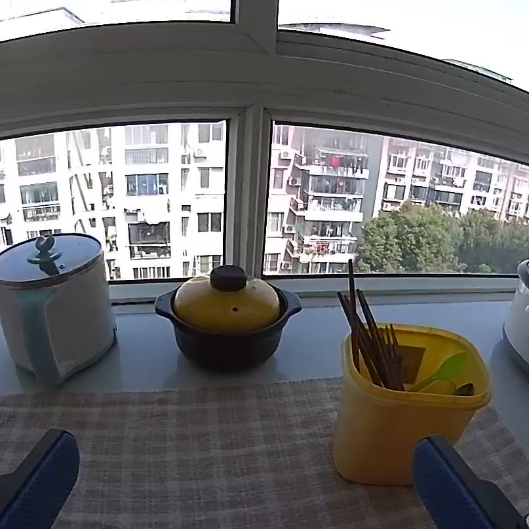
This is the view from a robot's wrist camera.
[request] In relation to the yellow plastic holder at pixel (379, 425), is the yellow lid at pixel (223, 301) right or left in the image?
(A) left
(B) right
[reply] A
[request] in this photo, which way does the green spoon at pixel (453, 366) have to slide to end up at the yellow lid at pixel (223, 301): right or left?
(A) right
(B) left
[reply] B
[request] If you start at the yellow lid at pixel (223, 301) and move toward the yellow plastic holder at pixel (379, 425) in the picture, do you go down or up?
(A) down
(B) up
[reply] A
